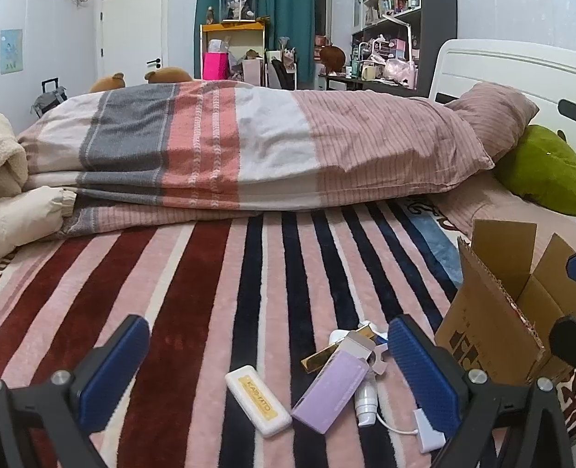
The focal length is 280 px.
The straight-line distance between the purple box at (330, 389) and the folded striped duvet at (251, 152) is 469 millimeters.
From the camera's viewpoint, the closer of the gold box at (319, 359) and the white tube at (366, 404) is the white tube.
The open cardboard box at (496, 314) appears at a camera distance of 198 millimeters.
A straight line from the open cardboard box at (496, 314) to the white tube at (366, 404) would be 157 millimeters long.
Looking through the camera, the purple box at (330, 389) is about 246 millimeters away.
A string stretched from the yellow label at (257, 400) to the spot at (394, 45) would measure 2313 millimeters.
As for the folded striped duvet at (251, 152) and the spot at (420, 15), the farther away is the spot at (420, 15).
